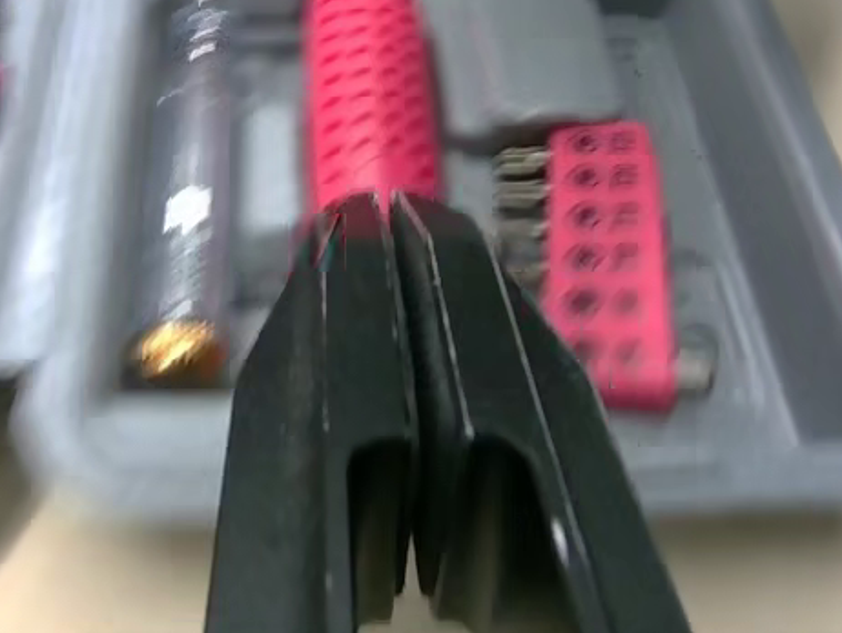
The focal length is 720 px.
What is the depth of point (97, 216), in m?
0.104
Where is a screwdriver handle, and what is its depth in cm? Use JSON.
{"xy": [369, 61], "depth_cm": 12.3}
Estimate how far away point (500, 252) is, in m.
0.116
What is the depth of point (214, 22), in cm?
13.5
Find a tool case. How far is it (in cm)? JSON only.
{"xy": [748, 170], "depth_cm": 12.5}
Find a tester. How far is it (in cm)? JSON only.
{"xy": [197, 170], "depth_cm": 12.0}
